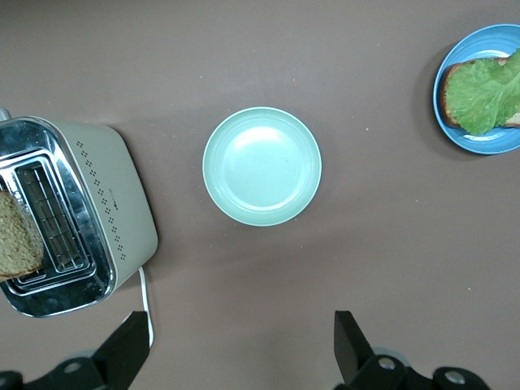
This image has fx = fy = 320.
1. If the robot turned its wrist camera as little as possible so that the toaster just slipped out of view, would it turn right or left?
Right.
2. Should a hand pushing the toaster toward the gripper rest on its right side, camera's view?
No.
